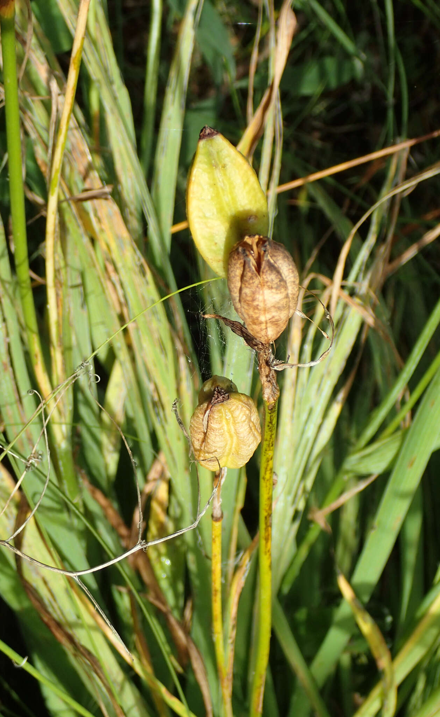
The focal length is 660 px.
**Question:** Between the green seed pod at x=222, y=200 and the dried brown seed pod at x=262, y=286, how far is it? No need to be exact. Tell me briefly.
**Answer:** About 4 cm, straight-line.

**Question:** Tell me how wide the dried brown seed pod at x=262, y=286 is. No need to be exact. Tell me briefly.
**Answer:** I'd say 2 cm.

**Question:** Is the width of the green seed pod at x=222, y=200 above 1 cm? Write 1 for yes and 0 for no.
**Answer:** 1

